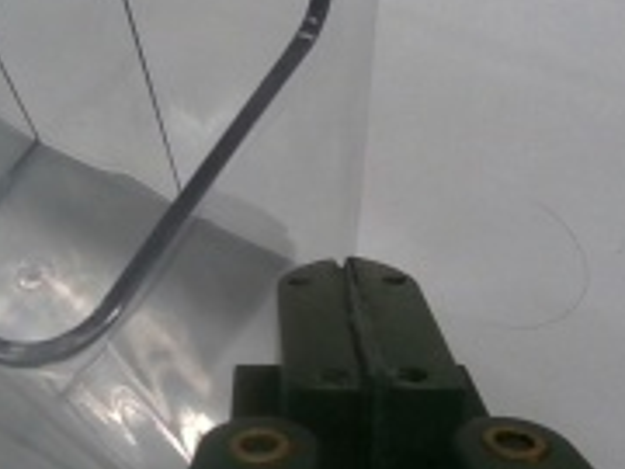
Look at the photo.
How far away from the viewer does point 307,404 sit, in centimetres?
7.8 centimetres or so.

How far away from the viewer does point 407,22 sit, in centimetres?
19.9 centimetres or so.

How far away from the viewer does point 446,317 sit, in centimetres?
15.4 centimetres or so.

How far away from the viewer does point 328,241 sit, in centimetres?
16.6 centimetres or so.

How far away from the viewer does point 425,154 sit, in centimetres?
17.6 centimetres or so.

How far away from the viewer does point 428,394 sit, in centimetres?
7.8 centimetres or so.

